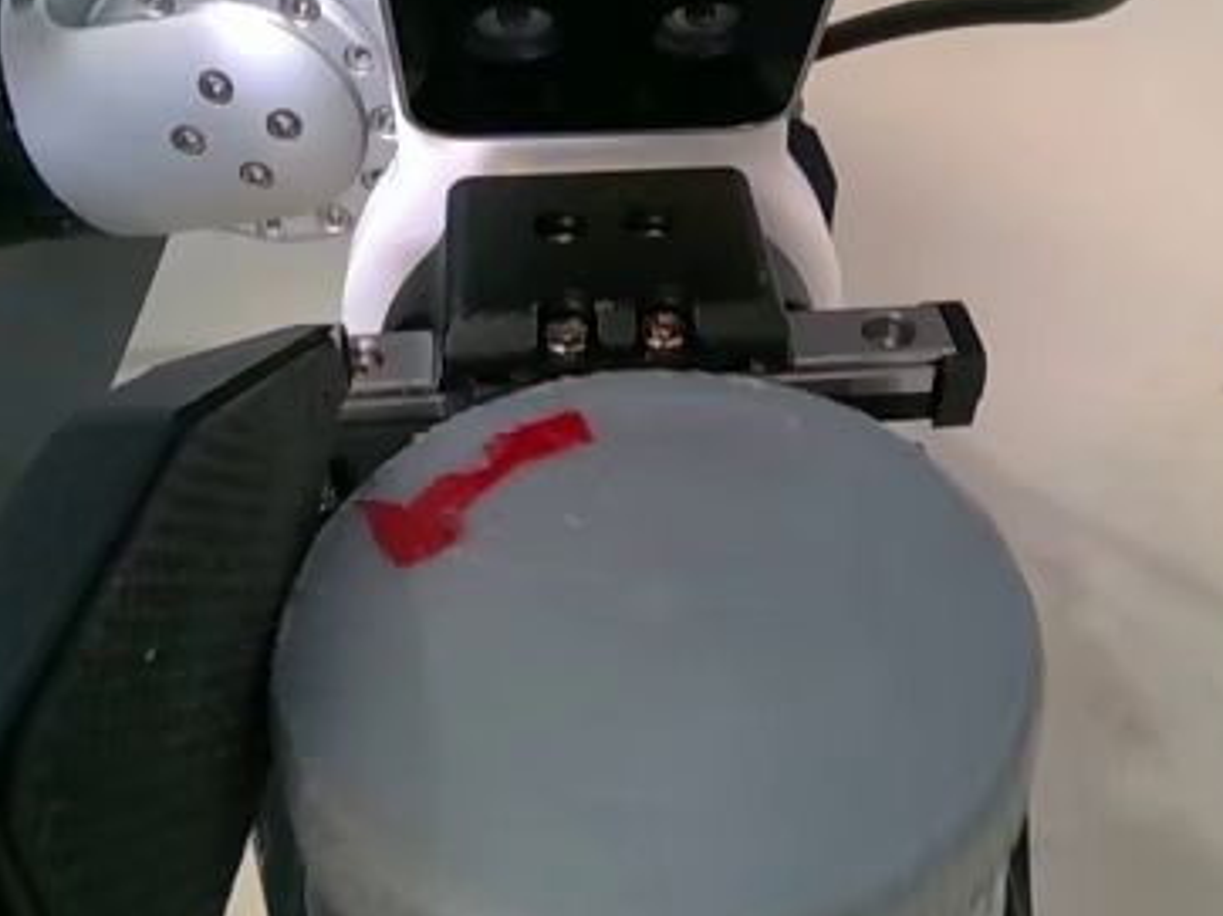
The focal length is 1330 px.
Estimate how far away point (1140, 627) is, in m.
0.279
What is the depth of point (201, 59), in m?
0.216
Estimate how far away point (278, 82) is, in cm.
21.8
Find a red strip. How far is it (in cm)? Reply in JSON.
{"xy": [423, 525], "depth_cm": 8.4}
